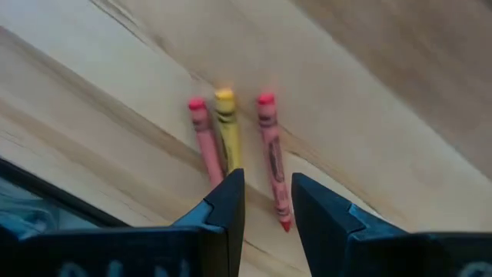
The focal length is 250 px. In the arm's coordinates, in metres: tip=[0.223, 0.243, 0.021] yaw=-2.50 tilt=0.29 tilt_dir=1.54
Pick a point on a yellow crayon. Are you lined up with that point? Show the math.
Yellow crayon: at (224, 95)
Where the gripper would land: (279, 148)
Offset right in the picture ≈ -0.028 m
Offset up in the picture ≈ 0.028 m
Picture right, in the arm's axes = (cos(yaw), sin(yaw)) = (cos(-2.50), sin(-2.50)) = (-0.801, -0.598)
Picture up, in the arm's axes = (-sin(yaw), cos(yaw)) = (0.598, -0.801)
Move = offset right × picture right + offset up × picture up = -0.028 × (-0.801, -0.598) + 0.028 × (0.598, -0.801) = (0.039, -0.006) m
New position = tip + move = (0.223, 0.243) + (0.039, -0.006) = (0.262, 0.237) m
Distance to move = √(0.039² + (-0.006)²) = 0.039 m
Lined up (within 0.02 m)? 0.039 ≥ 0.02, so no
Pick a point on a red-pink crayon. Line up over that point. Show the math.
Red-pink crayon: at (267, 108)
Where the gripper would land: (279, 148)
Offset right in the picture ≈ -0.008 m
Offset up in the picture ≈ 0.022 m
Picture right, in the arm's axes = (cos(yaw), sin(yaw)) = (cos(-2.50), sin(-2.50)) = (-0.801, -0.598)
Picture up, in the arm's axes = (-sin(yaw), cos(yaw)) = (0.598, -0.801)
Move = offset right × picture right + offset up × picture up = -0.008 × (-0.801, -0.598) + 0.022 × (0.598, -0.801) = (0.020, -0.013) m
New position = tip + move = (0.223, 0.243) + (0.020, -0.013) = (0.243, 0.230) m
Distance to move = √(0.020² + (-0.013)²) = 0.024 m
Lined up before moving (within 0.02 m)? 0.024 ≥ 0.02, so no
